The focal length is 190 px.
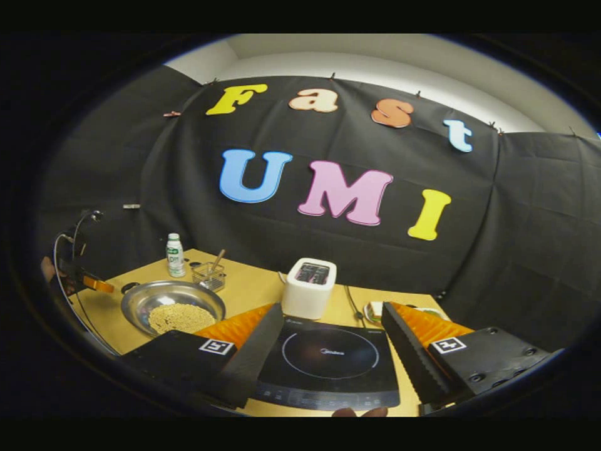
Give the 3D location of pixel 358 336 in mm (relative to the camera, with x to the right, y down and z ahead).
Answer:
(129, 302, 366)

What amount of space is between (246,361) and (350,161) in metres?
0.81

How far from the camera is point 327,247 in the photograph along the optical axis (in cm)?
81.3

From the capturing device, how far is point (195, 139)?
29.44 inches

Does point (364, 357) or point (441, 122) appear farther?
point (441, 122)

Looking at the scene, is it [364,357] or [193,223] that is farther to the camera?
[193,223]

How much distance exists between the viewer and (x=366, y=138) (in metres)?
0.70

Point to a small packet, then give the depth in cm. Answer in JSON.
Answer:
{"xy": [375, 310], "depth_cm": 47.5}

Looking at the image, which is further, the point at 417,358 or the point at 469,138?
the point at 469,138

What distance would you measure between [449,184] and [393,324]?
895 mm

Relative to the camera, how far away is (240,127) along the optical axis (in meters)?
0.80

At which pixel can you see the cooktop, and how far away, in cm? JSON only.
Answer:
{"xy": [328, 360], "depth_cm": 27.7}

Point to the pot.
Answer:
(173, 307)

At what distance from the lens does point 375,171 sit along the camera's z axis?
2.367 ft

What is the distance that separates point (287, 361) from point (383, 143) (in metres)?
0.91

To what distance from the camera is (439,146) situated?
63.2 cm

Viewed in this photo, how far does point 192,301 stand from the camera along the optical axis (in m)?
0.42

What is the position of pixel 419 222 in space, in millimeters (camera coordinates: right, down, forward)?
(522, -28, 719)

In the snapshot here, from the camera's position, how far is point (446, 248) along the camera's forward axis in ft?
2.34

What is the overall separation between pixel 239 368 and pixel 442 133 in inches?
42.80
